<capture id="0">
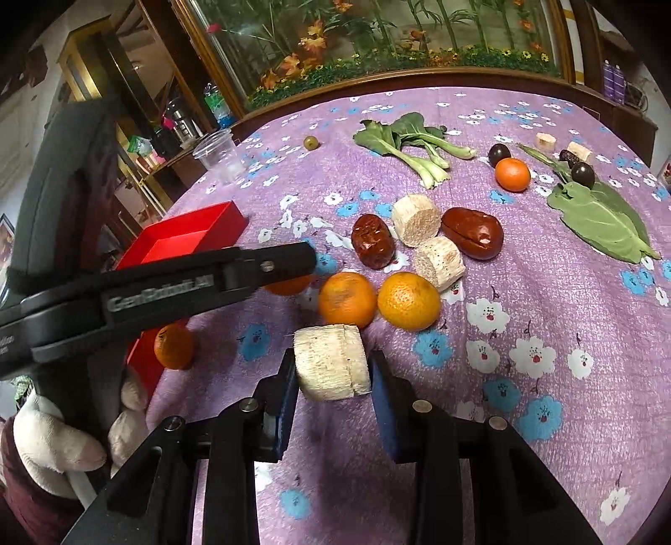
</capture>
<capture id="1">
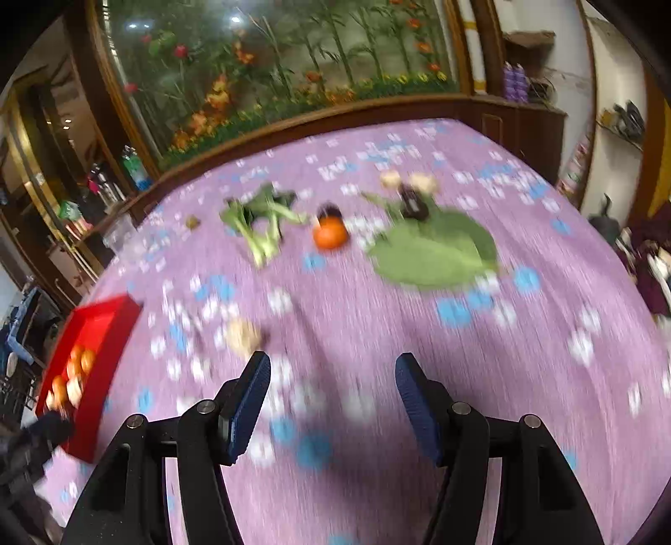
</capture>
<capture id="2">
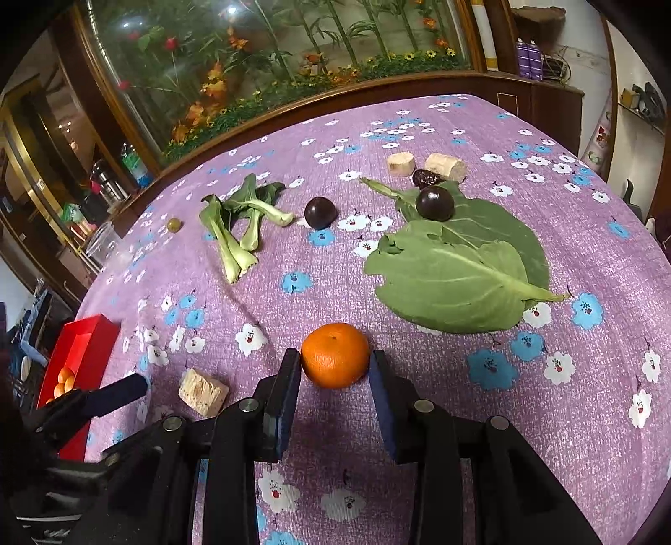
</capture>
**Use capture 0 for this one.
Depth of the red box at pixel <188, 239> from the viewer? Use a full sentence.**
From the lens, the red box at pixel <188, 239> is about 31.0 centimeters away.

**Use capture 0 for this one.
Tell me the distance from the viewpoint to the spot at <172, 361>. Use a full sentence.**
Looking through the camera, the spot at <172, 361> is about 16.1 centimeters away.

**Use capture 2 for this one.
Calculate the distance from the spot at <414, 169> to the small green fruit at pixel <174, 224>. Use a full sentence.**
A straight line from the spot at <414, 169> to the small green fruit at pixel <174, 224> would be 34.8 centimeters long.

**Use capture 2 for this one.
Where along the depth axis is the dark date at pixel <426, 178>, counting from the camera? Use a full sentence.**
The dark date at pixel <426, 178> sits 19.9 centimeters from the camera.

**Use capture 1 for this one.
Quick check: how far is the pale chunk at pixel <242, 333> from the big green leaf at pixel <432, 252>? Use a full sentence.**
Measured in 3D, the distance from the pale chunk at pixel <242, 333> to the big green leaf at pixel <432, 252> is 17.0 centimeters.

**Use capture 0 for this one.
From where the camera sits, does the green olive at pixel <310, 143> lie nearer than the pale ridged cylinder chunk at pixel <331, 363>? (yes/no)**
no

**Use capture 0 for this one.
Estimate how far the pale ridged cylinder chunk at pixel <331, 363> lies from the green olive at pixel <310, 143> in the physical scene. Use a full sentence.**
The Euclidean distance from the green olive at pixel <310, 143> to the pale ridged cylinder chunk at pixel <331, 363> measures 35.2 centimeters.

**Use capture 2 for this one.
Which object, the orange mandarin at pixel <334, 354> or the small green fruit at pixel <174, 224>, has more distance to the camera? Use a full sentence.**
Between the orange mandarin at pixel <334, 354> and the small green fruit at pixel <174, 224>, the one lying at greater depth is the small green fruit.

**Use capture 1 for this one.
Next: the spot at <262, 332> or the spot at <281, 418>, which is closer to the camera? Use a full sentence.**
Looking at the spot at <262, 332> and the spot at <281, 418>, what sits nearer the lens is the spot at <281, 418>.

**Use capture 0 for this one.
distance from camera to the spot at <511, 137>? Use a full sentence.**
The picture puts the spot at <511, 137> at a depth of 23.2 centimeters.

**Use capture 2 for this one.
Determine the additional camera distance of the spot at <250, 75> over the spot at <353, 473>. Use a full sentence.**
Behind the spot at <353, 473>, at a greater camera distance, sits the spot at <250, 75>, by 76.3 centimeters.

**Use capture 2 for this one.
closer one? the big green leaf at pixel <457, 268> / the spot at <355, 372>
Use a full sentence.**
Between the big green leaf at pixel <457, 268> and the spot at <355, 372>, the one more in the foreground is the spot at <355, 372>.

